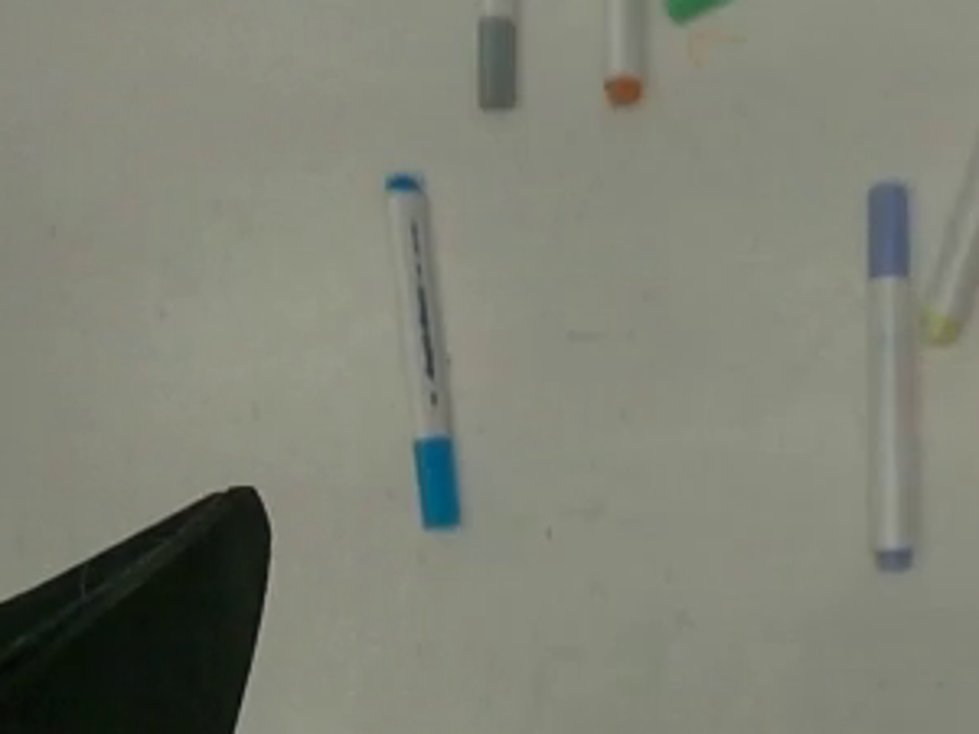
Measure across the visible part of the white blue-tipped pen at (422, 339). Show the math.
Actual span ~ 12.3 cm
Opposite edges: (405, 173), (442, 526)
Span in pixels = sqrt((442 - 405)**2 + (526 - 173)**2) = 355 px
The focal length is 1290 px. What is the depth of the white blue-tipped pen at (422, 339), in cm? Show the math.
Depth = focal length * actual span / span in pixels = 1290 * 12.3 / 355 = 44.7 cm
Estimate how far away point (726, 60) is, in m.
0.440
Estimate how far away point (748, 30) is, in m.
0.439
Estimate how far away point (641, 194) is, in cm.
44.0
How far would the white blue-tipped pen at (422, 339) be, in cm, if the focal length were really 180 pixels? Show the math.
Depth = focal length * actual span / span in pixels = 180 * 12.3 / 355 = 6.2 cm
